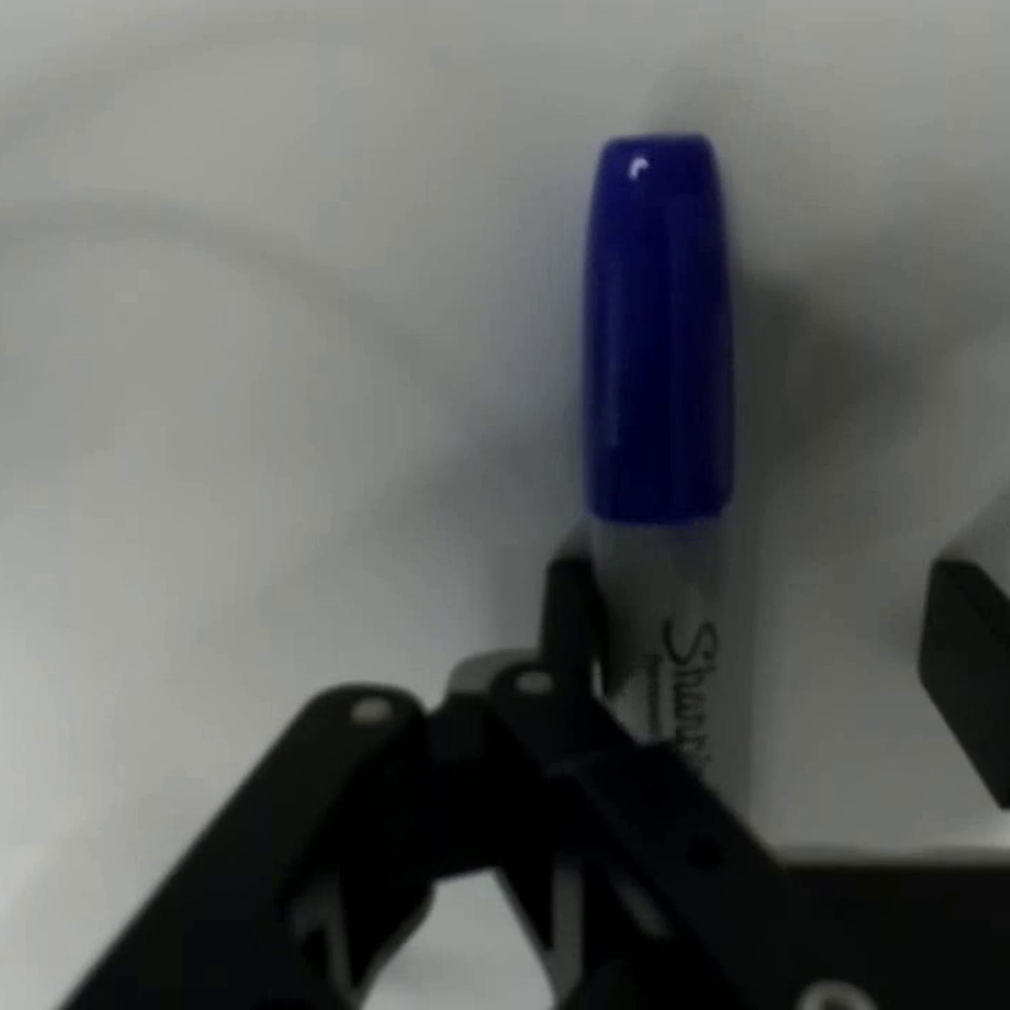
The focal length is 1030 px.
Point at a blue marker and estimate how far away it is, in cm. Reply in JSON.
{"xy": [654, 275], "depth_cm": 12.5}
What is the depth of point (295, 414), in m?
0.146
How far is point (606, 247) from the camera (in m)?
0.125
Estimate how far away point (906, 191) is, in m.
0.134
